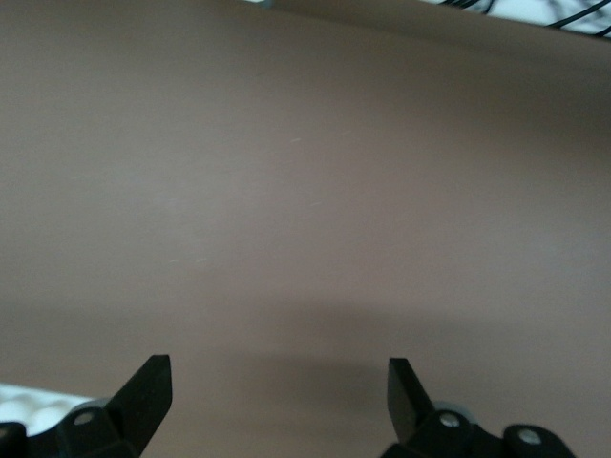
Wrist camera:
[INFO] camera range to the point at (x=465, y=140): 363 mm.
[INFO] Euclidean the point at (x=465, y=140)–the point at (x=465, y=281): 138 mm.
[INFO] the point at (x=203, y=163) z-depth: 349 mm.
[INFO] camera-to-point at (x=27, y=361) distance: 330 mm.
[INFO] the point at (x=465, y=281) camera range: 354 mm.
